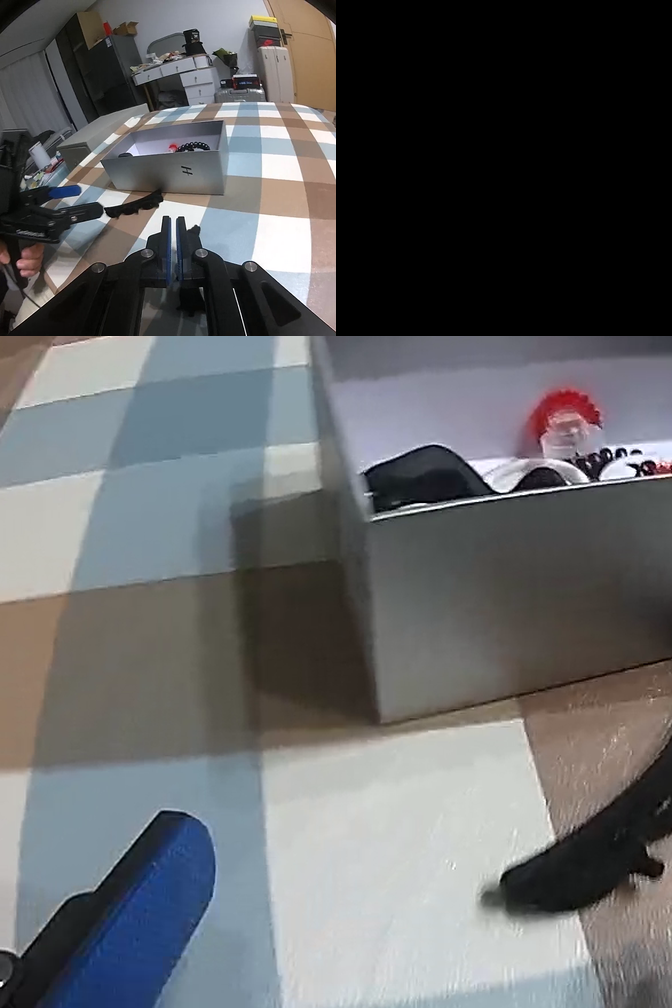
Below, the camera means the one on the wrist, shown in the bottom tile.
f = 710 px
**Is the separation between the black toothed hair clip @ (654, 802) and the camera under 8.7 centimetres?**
no

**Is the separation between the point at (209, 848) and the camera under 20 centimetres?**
yes

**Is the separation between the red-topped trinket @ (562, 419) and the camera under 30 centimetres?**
yes

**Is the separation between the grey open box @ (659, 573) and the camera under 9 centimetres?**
no

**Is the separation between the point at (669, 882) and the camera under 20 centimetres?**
yes

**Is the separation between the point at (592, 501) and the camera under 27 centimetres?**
yes

